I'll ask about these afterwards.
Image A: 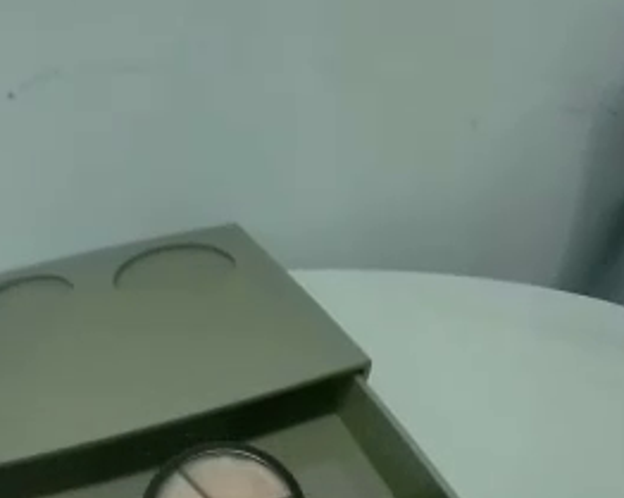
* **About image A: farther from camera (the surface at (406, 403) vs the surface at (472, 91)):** The surface at (472, 91)
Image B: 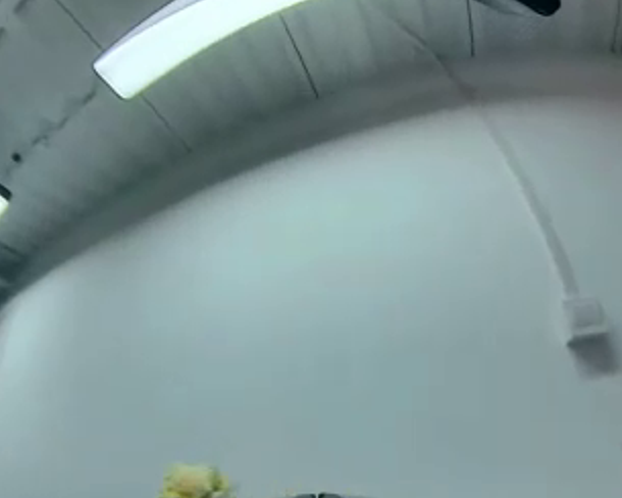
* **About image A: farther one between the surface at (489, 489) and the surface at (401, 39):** The surface at (401, 39)
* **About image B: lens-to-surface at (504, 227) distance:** 74.0 centimetres
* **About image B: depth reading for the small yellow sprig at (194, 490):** 37.7 centimetres
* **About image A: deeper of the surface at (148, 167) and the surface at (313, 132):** The surface at (313, 132)
